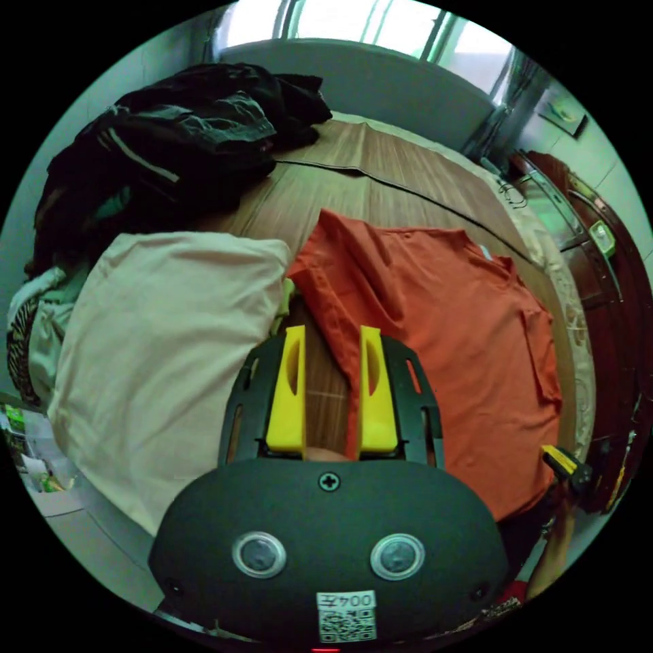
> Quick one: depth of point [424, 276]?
0.387 meters or so.
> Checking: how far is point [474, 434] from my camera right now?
It's roughly 0.292 meters from the lens.
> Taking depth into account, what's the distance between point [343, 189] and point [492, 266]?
Roughly 0.514 meters.
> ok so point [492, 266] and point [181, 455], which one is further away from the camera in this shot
Point [492, 266] is the more distant one.
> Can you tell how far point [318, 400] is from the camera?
It's about 0.284 meters away.
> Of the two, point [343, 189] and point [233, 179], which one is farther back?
Point [343, 189] is the farther one.
